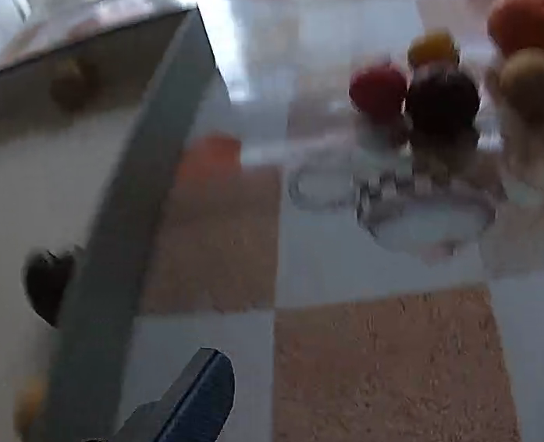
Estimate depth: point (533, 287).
Somewhere near 0.125m.
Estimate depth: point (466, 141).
Somewhere near 0.167m.
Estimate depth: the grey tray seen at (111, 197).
Somewhere near 0.150m.
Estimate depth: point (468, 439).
Somewhere near 0.106m.
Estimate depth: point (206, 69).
Somewhere near 0.236m.
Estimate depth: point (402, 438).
Somewhere near 0.112m.
